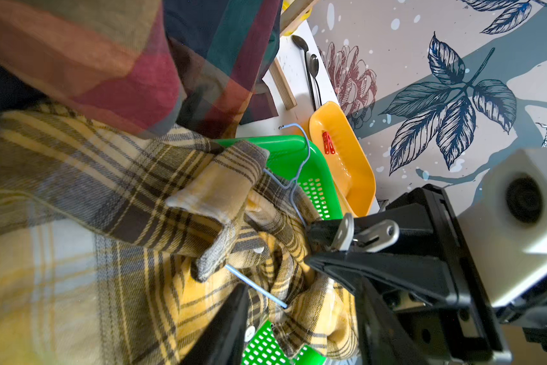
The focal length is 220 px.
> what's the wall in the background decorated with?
drawings of leaves and a flower
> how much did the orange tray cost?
i can't tell what the orange tray cost from a photo.
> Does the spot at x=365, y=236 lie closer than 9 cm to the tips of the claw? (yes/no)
Yes.
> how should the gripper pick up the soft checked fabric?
pinch a fold of the cloth gently and lift slowly so it doesn't snag on anything.
